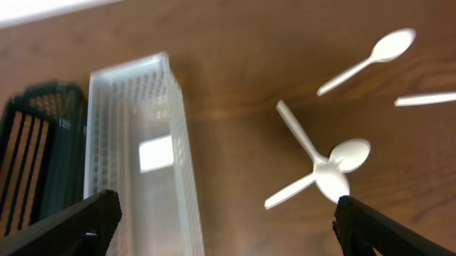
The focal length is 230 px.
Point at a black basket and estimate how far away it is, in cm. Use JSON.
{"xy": [45, 114], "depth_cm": 39.3}
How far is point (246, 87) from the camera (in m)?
0.39
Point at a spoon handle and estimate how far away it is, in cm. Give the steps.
Pixel: (350, 72)
Endpoints: (317, 93), (370, 59)
Span in the image = sqrt((370 - 317)**2 + (93 - 59)**2) = 63 px
Physical span ~ 10.5 cm
Depth = focal length * physical span / span in the image = 230 * 10.5 / 63 = 38.3 cm
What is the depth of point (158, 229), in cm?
33.3
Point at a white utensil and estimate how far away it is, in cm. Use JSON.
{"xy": [425, 99], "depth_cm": 33.4}
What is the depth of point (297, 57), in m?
0.40
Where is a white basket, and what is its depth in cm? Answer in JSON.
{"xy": [137, 112], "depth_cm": 41.1}
